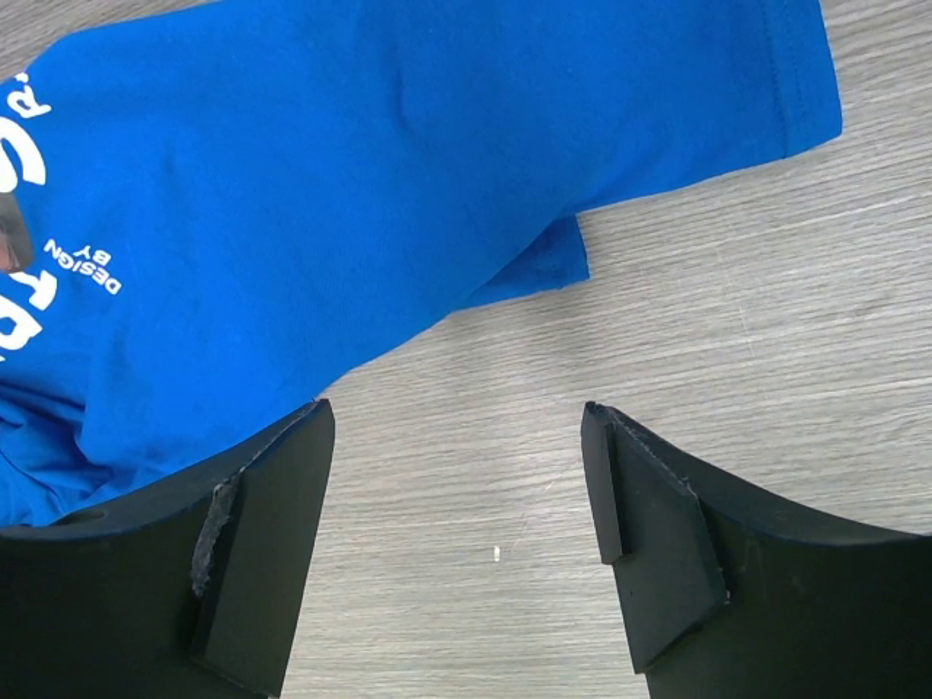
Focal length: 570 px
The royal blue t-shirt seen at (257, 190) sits 13.5 centimetres from the gripper's fingertips.
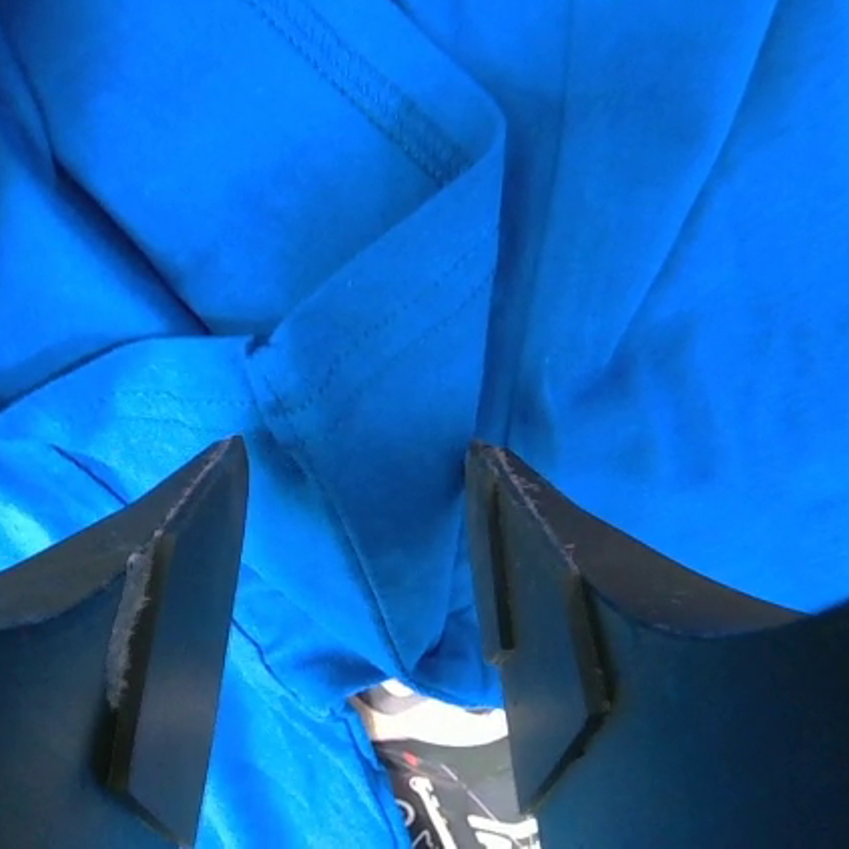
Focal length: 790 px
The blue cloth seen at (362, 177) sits 5.3 centimetres from the gripper's fingertips.
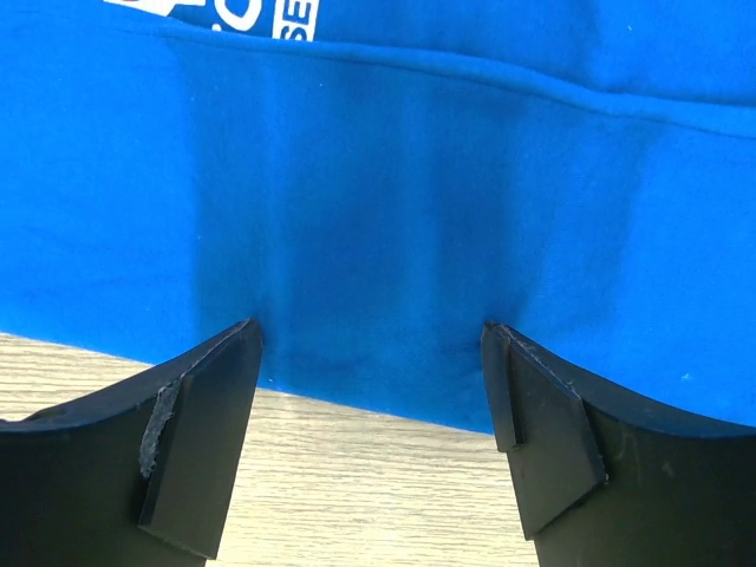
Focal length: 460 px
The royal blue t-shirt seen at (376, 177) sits 5.1 centimetres from the gripper's fingertips.
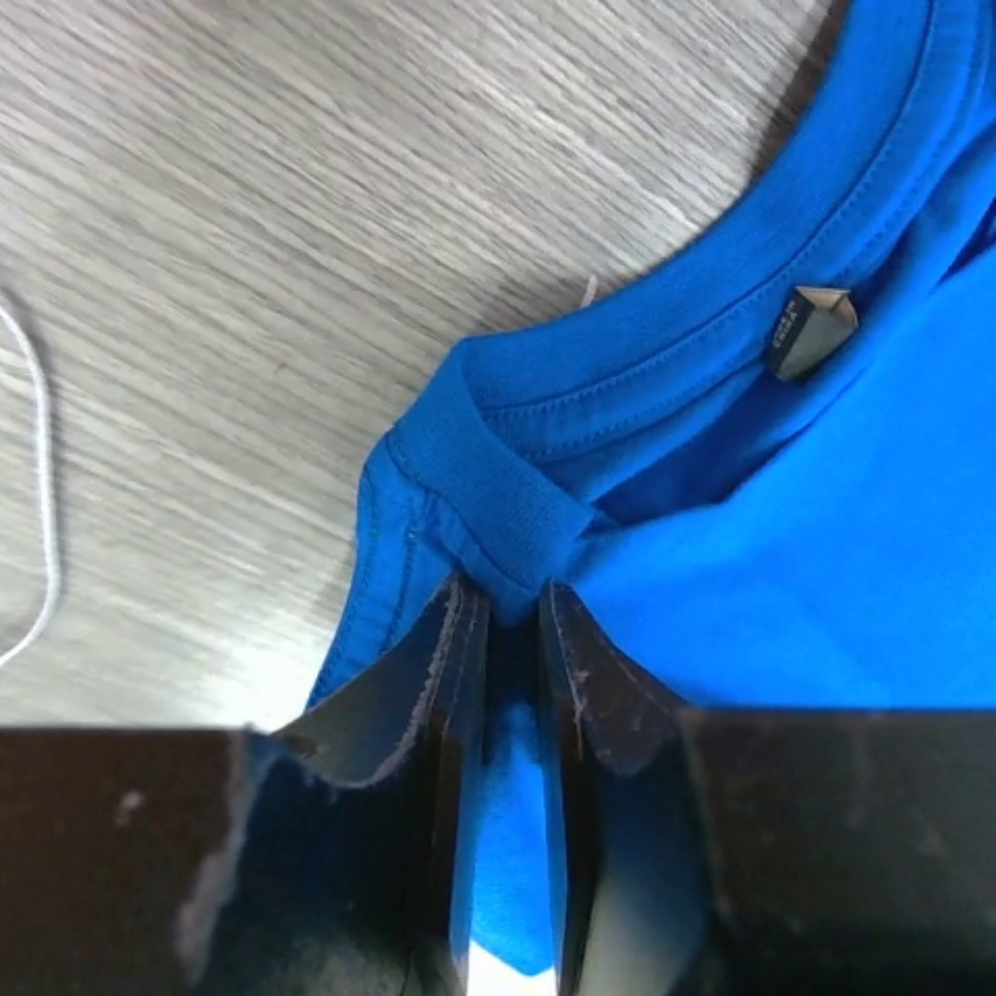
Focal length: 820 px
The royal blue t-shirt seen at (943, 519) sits 10.3 centimetres from the gripper's fingertips.
